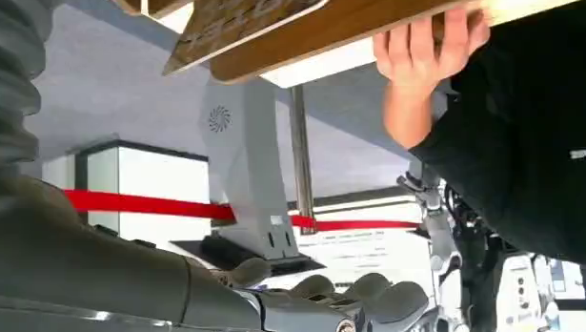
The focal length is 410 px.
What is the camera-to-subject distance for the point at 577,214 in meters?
0.659

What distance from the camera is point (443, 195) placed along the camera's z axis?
182.1cm

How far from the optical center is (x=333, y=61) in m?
0.487

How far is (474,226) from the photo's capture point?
5.988 feet

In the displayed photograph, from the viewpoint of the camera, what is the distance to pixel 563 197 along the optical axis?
668 millimetres

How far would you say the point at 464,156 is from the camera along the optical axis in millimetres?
663

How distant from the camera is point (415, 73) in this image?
420 millimetres
